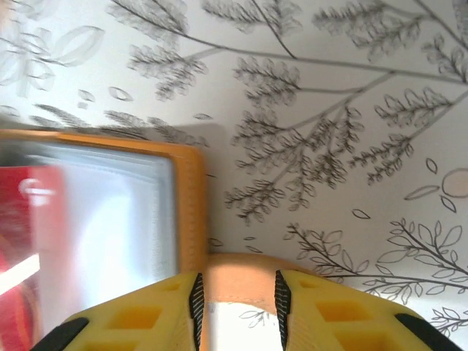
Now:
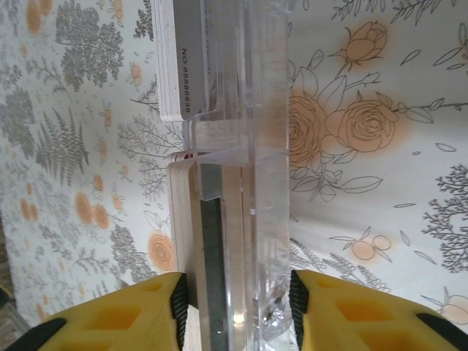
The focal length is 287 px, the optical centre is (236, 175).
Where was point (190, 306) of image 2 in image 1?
moved
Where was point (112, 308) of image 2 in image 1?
on the gripper
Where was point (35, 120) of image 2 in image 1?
out of view
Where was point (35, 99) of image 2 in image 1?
out of view
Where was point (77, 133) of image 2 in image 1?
out of view
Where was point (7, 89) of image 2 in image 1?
out of view
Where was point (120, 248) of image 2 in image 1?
out of view
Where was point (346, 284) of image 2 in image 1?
on the gripper
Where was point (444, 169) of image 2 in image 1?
out of view
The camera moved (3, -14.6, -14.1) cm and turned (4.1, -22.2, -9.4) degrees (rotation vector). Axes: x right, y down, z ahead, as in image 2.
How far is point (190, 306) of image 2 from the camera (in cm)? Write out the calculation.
Same point in image 1: it moved, so can't triangulate
Depth ~ 9.5 cm
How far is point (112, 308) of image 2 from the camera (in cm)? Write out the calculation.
Same point in image 1: it moves with the camera, so can't triangulate
Depth ~ 7.0 cm
